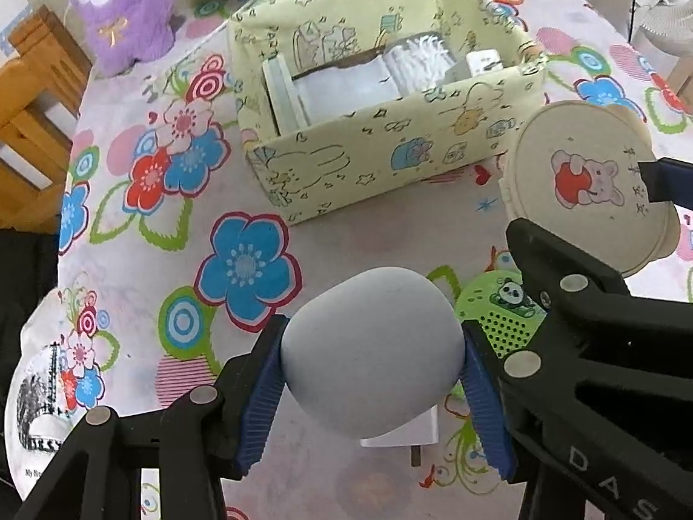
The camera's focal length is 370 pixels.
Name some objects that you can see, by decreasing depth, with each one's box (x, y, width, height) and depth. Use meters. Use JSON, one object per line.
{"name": "white power adapter", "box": [466, 49, 38, 28], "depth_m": 0.233}
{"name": "green round speaker", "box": [455, 270, 91, 89], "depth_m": 0.228}
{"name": "round rabbit box", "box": [502, 101, 178, 175], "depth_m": 0.123}

